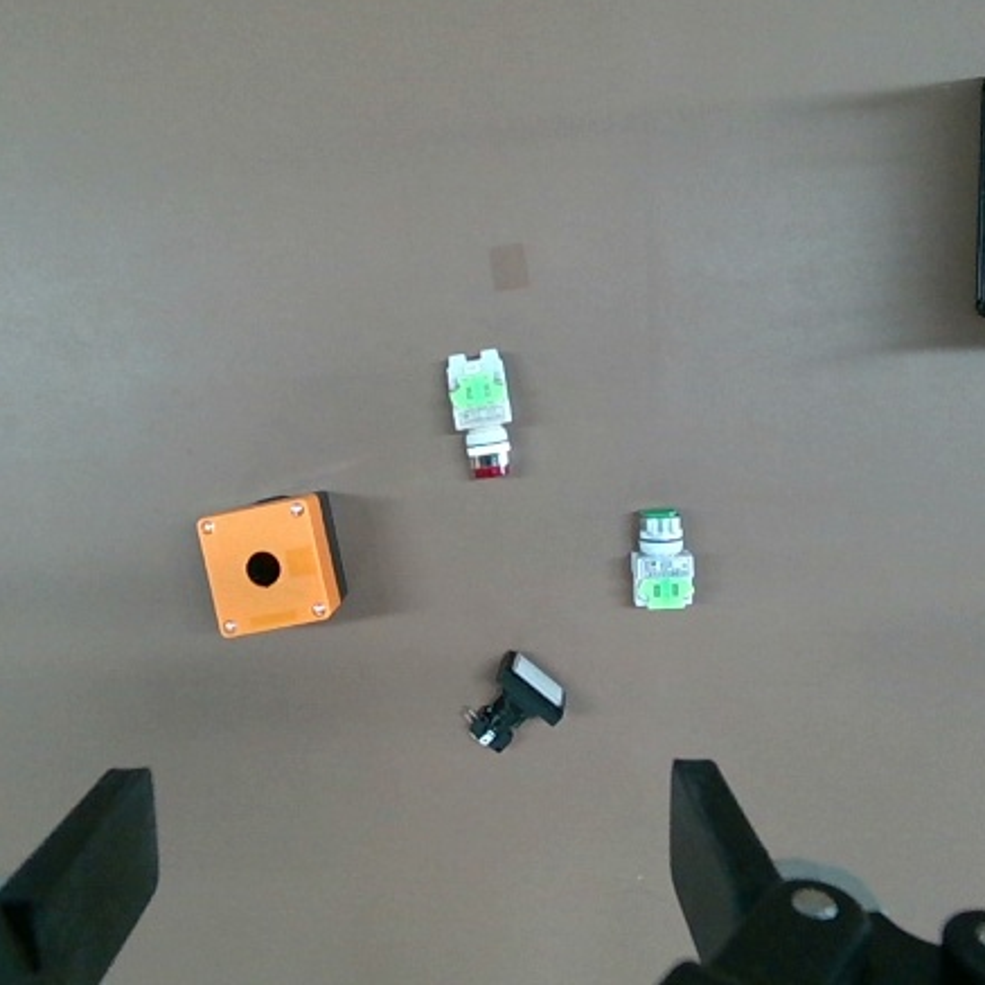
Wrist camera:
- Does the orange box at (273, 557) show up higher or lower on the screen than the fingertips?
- Higher.
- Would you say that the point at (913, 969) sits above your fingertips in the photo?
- No.
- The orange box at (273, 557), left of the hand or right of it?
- Left.
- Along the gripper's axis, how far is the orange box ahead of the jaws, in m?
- About 0.379 metres.
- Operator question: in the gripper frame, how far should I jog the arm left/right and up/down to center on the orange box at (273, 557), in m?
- Left 0.115 metres / down 0.036 metres.
